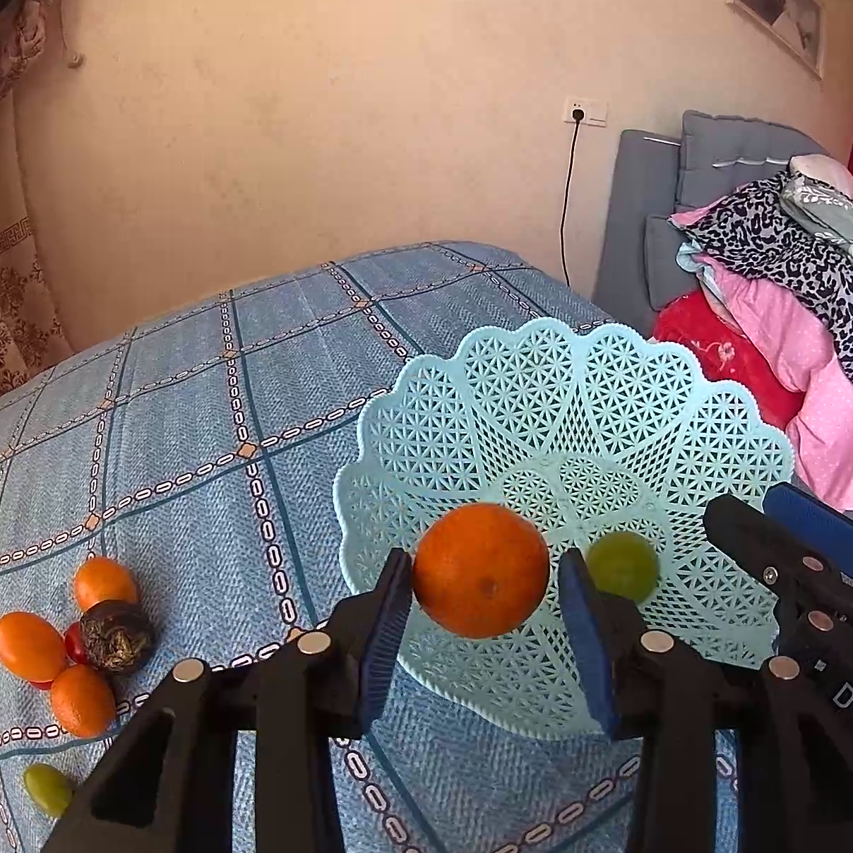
Width across the orange seen at (480, 574), please. Reply in plain English.
Answer: Around 1.4 inches, I'd say.
Which is nearer in depth, the orange seen at (480, 574) or the pale blue lattice basket? Reply in plain English.
Answer: The orange is in front.
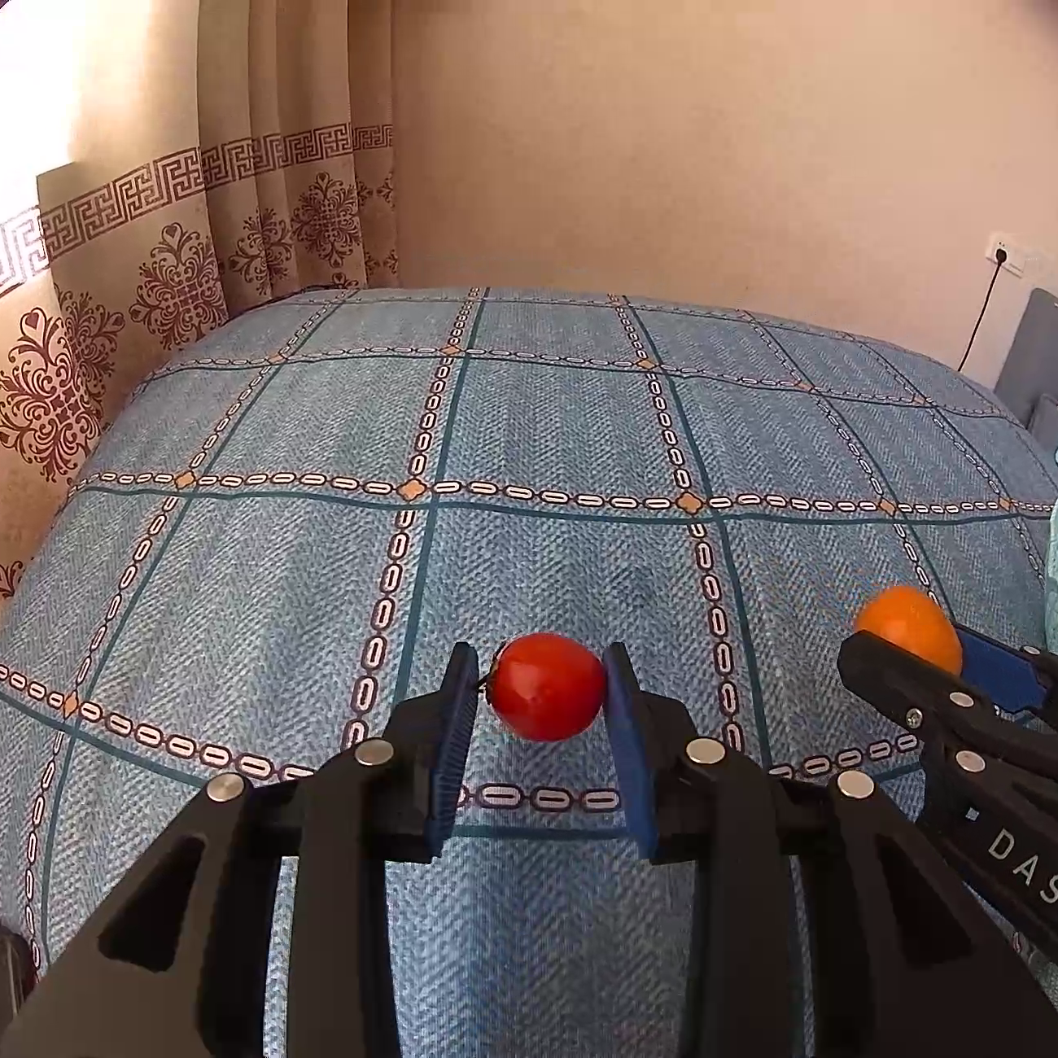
Width across the red tomato seen at (543, 684), please. Reply in plain English.
Answer: Around 1.0 inches, I'd say.
Which is nearer in depth, the blue patterned bedspread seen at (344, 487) or the orange fruit? Reply in plain English.
Answer: The orange fruit is in front.
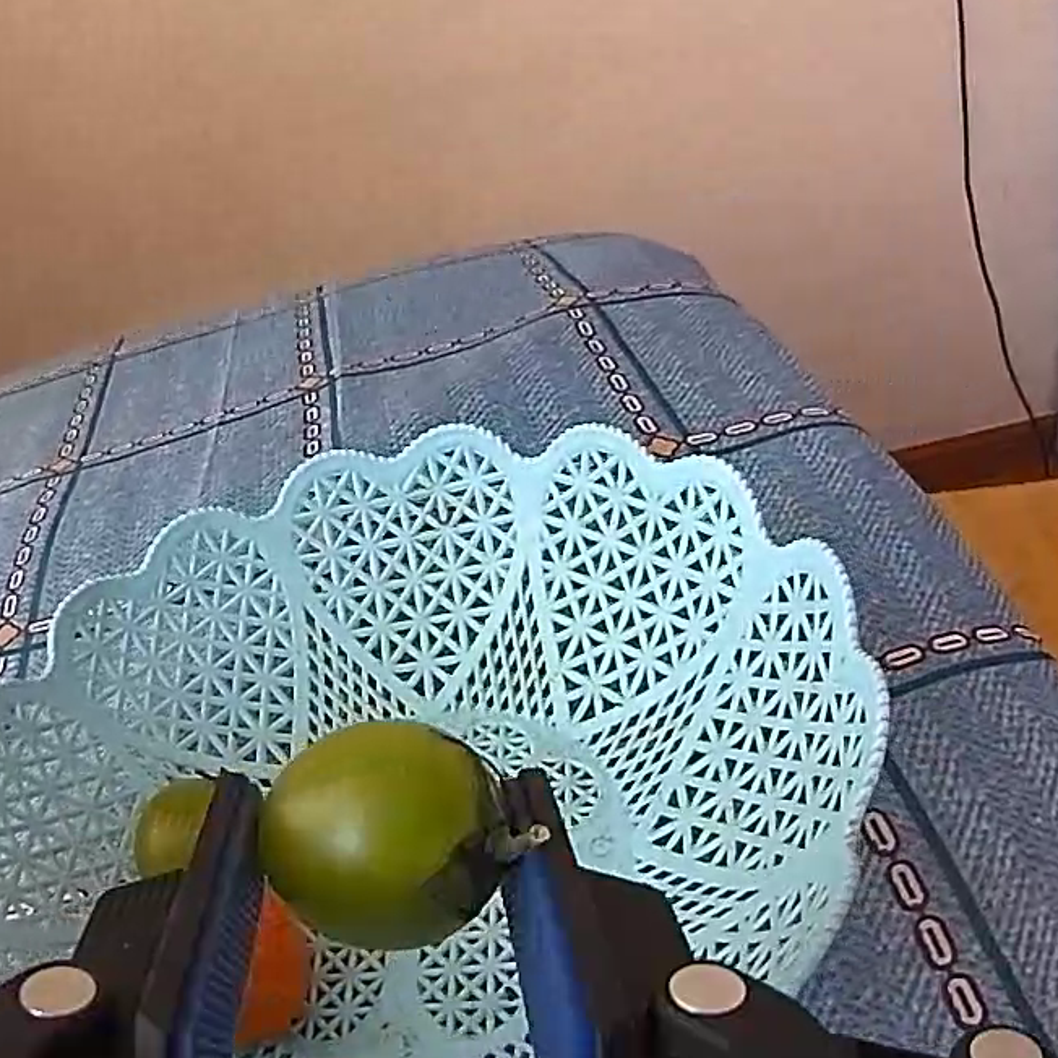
Width across the green fruit seen at (377, 826), please. Reply in plain English.
Answer: Around 1.1 inches, I'd say.
Which is nearer in depth, the pale blue lattice basket or the green fruit seen at (377, 826)? Reply in plain English.
Answer: The green fruit is in front.
